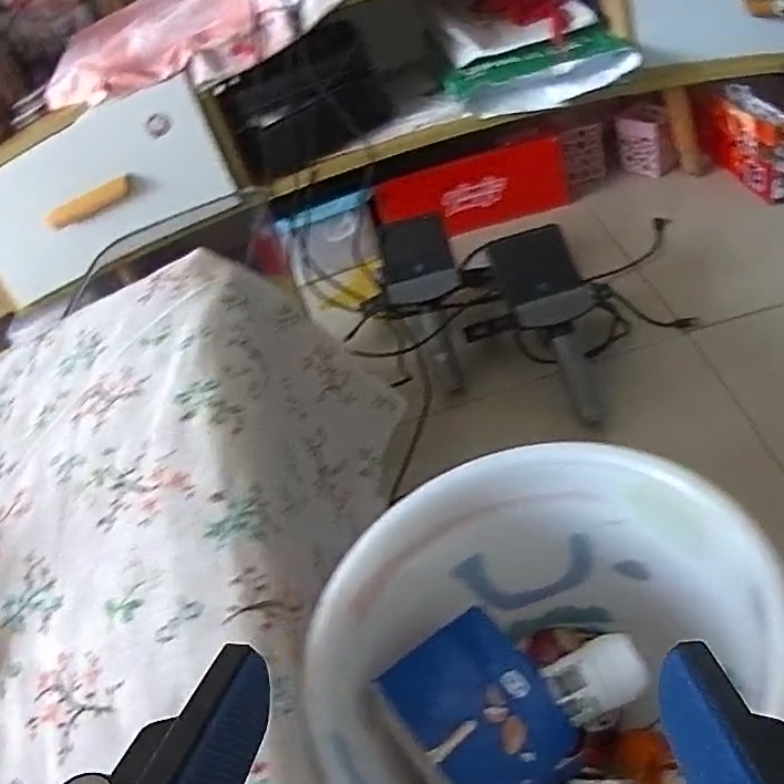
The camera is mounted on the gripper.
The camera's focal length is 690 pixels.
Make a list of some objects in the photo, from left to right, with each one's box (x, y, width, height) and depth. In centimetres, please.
red box: [374, 135, 195, 101], 93.4 cm
white plastic bottle: [540, 633, 111, 96], 32.3 cm

